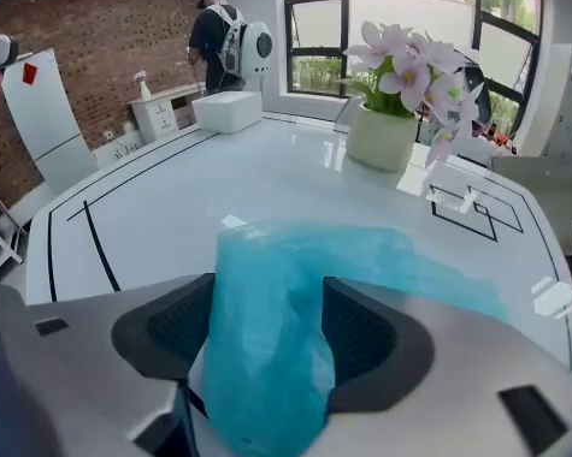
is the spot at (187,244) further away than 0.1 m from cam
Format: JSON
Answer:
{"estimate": true}
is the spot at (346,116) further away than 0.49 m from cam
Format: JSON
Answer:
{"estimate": false}
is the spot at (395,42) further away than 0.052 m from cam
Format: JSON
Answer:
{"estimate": true}
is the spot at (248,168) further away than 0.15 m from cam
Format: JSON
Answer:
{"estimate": true}
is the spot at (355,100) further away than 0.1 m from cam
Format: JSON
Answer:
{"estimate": true}
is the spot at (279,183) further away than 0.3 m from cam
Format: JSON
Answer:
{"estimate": false}
